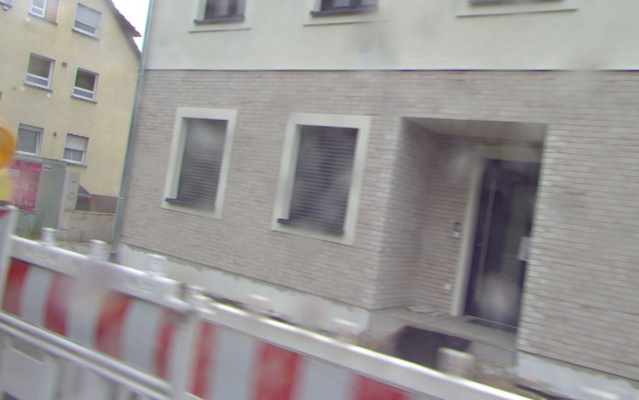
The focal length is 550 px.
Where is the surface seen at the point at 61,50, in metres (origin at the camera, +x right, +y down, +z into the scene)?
(-10.99, -6.23, 25.87)

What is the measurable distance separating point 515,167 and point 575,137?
163 cm

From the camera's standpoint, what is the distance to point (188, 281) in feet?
29.7

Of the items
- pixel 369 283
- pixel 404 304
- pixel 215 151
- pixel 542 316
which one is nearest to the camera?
pixel 542 316

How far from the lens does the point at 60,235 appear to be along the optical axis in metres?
13.1

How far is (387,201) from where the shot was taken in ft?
22.6

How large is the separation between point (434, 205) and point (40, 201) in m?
9.21

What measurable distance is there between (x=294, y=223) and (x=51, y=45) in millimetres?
21903

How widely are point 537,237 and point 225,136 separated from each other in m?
5.19

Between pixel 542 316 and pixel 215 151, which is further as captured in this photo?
pixel 215 151

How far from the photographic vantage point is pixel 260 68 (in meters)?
8.52

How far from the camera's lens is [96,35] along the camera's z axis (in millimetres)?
27128

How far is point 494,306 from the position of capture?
7060mm

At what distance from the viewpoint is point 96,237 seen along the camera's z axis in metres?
13.5

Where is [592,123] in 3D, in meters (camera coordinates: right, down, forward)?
(2.84, -0.77, 5.40)

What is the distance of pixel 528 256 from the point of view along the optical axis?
686cm

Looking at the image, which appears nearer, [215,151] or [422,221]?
[422,221]

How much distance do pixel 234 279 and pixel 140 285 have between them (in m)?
1.63

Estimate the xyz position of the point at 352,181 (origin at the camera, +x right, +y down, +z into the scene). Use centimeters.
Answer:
(44, -23, 720)

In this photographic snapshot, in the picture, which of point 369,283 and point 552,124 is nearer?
point 552,124

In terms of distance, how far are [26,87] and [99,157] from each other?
13.5 feet

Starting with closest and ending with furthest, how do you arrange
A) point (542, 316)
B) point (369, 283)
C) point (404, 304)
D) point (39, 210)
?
point (542, 316)
point (369, 283)
point (404, 304)
point (39, 210)

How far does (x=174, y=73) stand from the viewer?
9.76 metres
